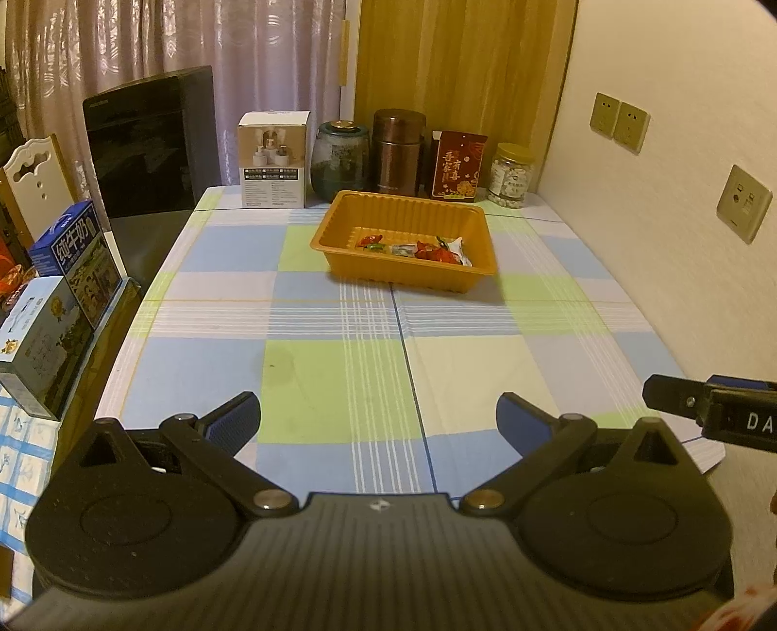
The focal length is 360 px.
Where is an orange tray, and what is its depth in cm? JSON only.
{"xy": [350, 214], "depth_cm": 67.2}
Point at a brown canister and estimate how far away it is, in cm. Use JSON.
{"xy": [398, 153], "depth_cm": 70.6}
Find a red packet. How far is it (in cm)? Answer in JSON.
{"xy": [457, 166], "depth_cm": 74.4}
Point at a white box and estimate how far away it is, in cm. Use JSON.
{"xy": [273, 166], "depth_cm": 65.6}
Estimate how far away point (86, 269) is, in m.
0.716
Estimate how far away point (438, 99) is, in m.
0.722
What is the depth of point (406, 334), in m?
0.489
